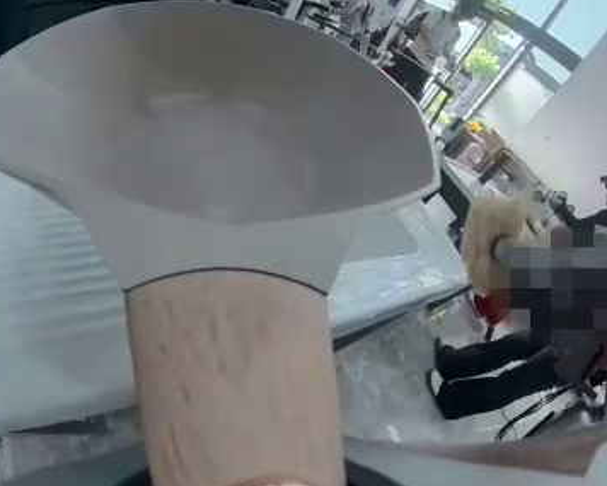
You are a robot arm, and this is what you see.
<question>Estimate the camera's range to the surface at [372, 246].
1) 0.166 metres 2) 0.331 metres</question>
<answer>2) 0.331 metres</answer>
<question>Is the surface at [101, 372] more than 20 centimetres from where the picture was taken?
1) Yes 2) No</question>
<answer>2) No</answer>
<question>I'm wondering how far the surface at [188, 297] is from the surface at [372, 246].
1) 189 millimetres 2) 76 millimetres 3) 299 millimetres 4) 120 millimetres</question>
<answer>3) 299 millimetres</answer>
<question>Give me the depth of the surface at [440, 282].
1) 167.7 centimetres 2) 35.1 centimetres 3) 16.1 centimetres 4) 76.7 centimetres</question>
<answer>2) 35.1 centimetres</answer>
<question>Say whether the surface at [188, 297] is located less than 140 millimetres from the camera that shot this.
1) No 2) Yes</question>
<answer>2) Yes</answer>
